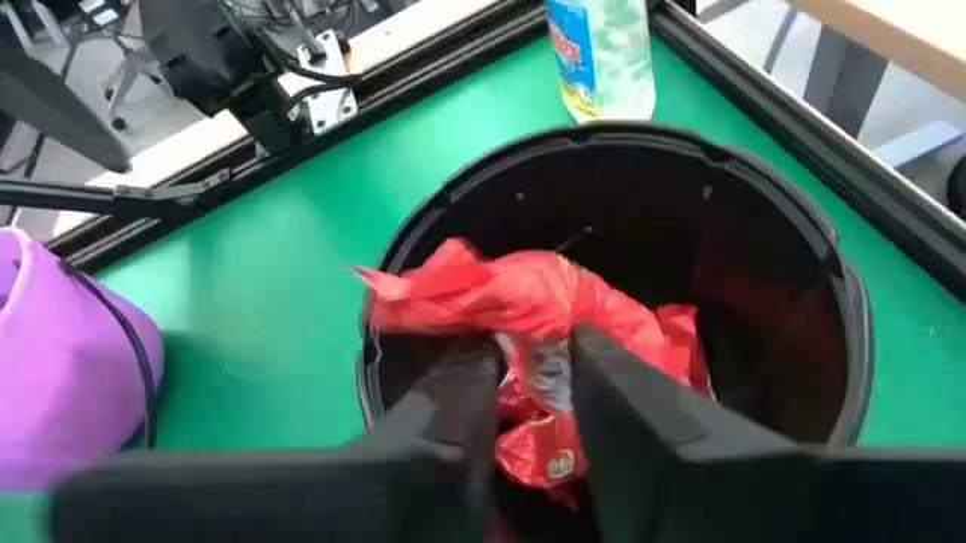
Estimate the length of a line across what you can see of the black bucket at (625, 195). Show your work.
True size: about 16.3 cm
Opposite edges: (463, 170), (870, 337)
Size in the image = sqrt((870 - 463)^2 + (337 - 170)^2) = 440 px
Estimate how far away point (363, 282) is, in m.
0.395
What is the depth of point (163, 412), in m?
0.394
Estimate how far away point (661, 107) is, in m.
0.381
